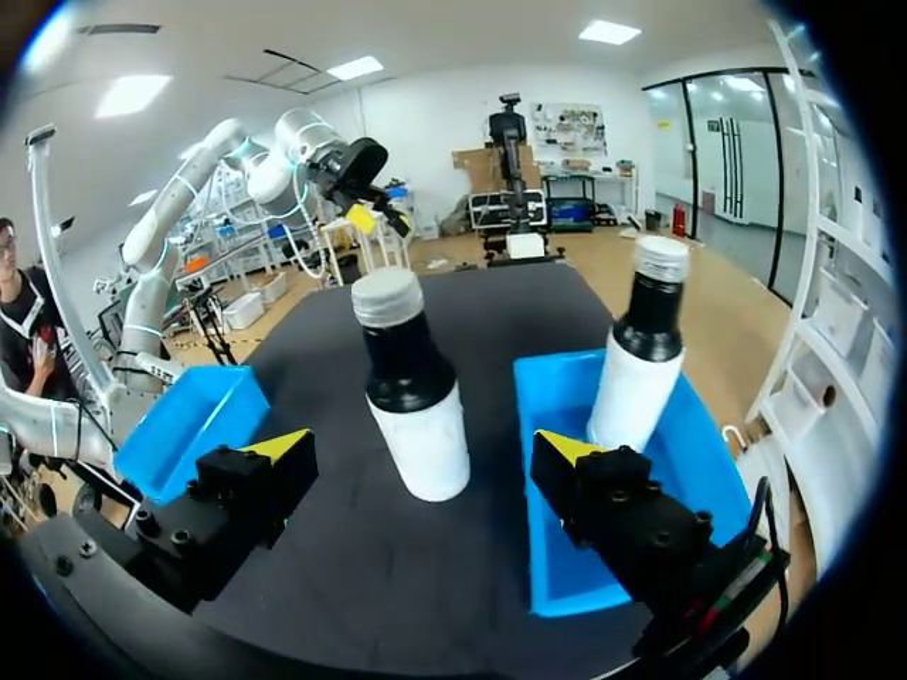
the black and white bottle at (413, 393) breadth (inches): 2.3
